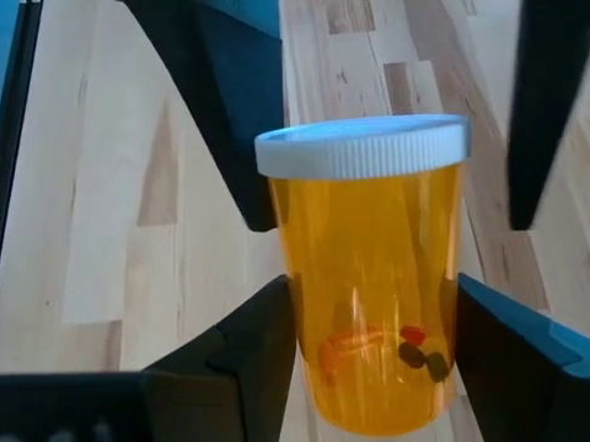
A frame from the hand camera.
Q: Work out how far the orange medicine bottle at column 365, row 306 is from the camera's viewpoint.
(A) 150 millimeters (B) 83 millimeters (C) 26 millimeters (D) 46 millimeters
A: (B) 83 millimeters
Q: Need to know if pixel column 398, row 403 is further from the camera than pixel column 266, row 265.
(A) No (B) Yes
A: (A) No
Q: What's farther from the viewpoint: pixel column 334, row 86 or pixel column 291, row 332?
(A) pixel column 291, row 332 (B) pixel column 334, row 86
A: (B) pixel column 334, row 86
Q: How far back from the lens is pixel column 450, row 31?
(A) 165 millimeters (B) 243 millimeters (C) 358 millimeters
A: (C) 358 millimeters
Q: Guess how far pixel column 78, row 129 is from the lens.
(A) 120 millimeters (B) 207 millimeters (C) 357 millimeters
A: (C) 357 millimeters
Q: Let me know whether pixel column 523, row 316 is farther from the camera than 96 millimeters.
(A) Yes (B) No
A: (B) No
